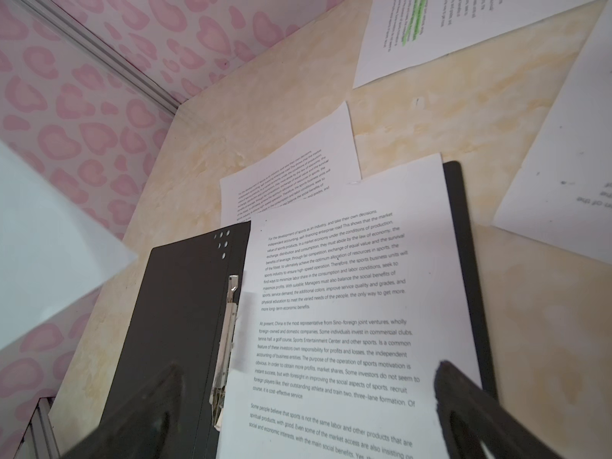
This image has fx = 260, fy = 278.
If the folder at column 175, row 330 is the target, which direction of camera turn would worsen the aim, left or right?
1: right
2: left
1
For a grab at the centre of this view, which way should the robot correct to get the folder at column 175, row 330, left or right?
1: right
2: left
2
